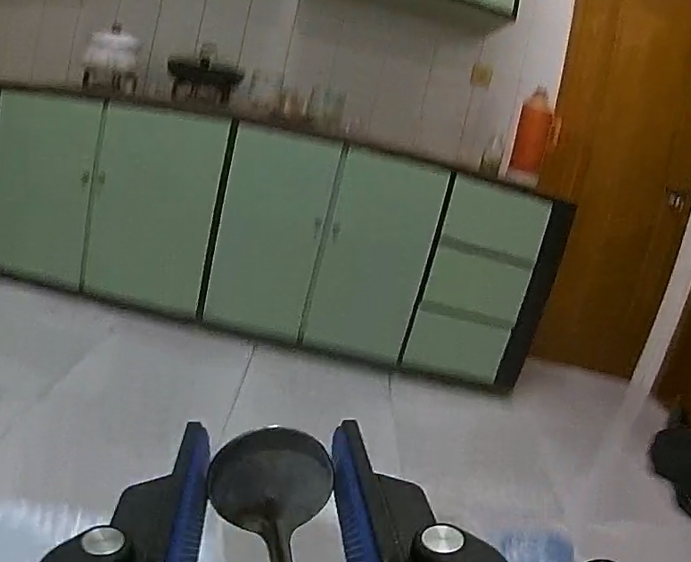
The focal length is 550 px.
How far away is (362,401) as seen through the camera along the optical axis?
1751 millimetres

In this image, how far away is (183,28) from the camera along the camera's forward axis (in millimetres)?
2107

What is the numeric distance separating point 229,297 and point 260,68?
998mm

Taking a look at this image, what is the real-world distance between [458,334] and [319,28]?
4.445ft

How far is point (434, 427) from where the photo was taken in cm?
170.7

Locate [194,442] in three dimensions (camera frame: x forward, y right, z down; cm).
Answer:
(11.1, -3.2, 3.5)

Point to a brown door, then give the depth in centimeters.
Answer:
(627, 171), 232.8 centimeters

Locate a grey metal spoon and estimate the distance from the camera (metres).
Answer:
[267, 483], 0.115 metres

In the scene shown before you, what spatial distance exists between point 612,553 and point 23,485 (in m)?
1.500

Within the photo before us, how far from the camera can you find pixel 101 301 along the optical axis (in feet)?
6.341

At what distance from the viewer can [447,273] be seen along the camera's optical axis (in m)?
1.870

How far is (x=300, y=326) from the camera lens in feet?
6.328

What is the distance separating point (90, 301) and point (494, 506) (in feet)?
5.180

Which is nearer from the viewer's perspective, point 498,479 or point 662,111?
point 498,479

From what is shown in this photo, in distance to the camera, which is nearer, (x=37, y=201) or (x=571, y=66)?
(x=37, y=201)

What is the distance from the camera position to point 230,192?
1784mm

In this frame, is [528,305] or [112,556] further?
[528,305]

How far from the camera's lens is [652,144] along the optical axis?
2.289 meters

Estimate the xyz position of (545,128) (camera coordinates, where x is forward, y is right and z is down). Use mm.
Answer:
(1861, 742, -554)
